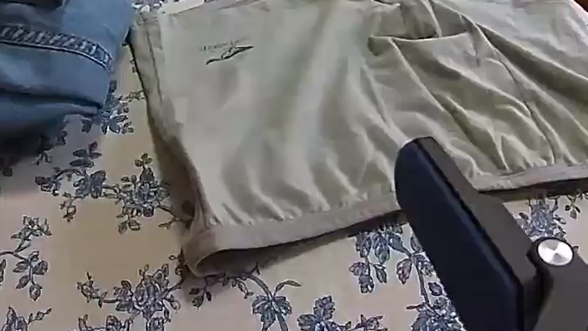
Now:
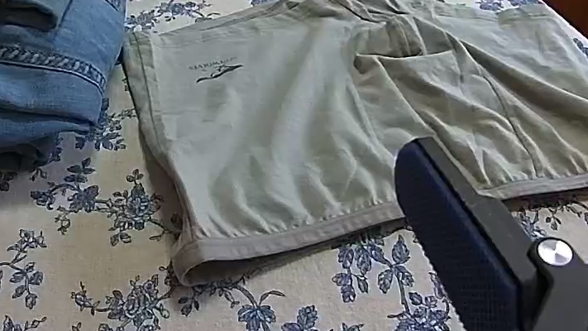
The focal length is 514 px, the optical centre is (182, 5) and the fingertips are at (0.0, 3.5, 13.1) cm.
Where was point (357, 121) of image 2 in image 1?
[373, 104]
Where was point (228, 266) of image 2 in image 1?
[242, 255]
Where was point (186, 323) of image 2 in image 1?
[198, 314]
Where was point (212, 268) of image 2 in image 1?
[225, 257]
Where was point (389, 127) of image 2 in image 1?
[406, 110]
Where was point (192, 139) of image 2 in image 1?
[203, 122]
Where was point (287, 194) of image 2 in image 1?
[302, 179]
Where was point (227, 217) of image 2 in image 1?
[240, 203]
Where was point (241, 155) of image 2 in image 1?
[254, 140]
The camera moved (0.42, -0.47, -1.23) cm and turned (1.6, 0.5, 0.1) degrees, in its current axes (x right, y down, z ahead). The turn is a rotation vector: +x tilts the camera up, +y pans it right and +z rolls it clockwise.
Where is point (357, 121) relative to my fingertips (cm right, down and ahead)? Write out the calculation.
Match in image 1: (373, 104)
Lens distortion: too large to triangulate
Depth by eye ≈ 33.9 cm
Right of the camera ≈ 12.3 cm
Down from the camera ≈ 8.1 cm
Offset = (right, down, depth) - fingertips = (12.3, 8.1, 33.9) - (0.0, 3.5, 13.1) = (12.3, 4.6, 20.8) cm
Would closing now pinch that exact spot? no
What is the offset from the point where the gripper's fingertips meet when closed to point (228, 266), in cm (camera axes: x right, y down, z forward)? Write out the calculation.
Match in image 1: (242, 255)
Lens distortion: too large to triangulate
Depth by eye ≈ 25.2 cm
Right of the camera ≈ 2.5 cm
Down from the camera ≈ 14.2 cm
Offset = (right, down, depth) - fingertips = (2.5, 14.2, 25.2) - (0.0, 3.5, 13.1) = (2.5, 10.7, 12.1) cm
Would closing now pinch that exact spot? no
